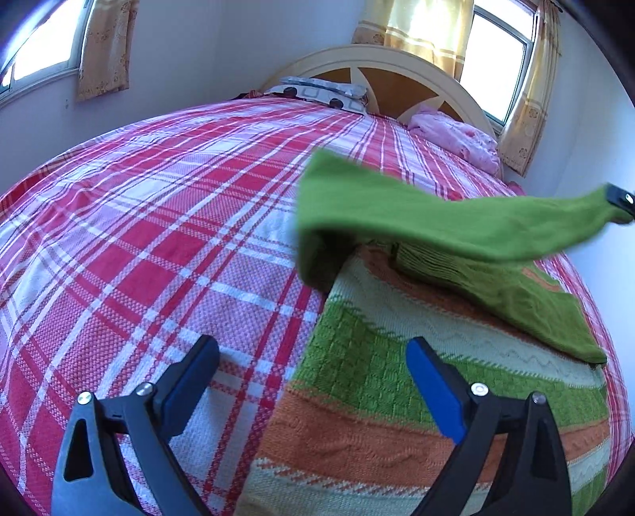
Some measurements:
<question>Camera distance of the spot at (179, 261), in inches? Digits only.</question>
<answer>5.8</answer>
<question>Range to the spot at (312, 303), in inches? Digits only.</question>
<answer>5.8</answer>
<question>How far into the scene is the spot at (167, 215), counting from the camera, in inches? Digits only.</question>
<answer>7.2</answer>
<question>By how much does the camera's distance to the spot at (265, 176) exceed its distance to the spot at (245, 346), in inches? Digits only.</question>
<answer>5.8</answer>
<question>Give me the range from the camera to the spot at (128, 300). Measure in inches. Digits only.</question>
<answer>4.6</answer>
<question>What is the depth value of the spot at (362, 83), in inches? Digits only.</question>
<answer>48.8</answer>
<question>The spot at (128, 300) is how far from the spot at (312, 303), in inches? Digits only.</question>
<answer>4.5</answer>
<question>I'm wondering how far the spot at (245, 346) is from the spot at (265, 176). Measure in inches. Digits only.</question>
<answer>8.3</answer>
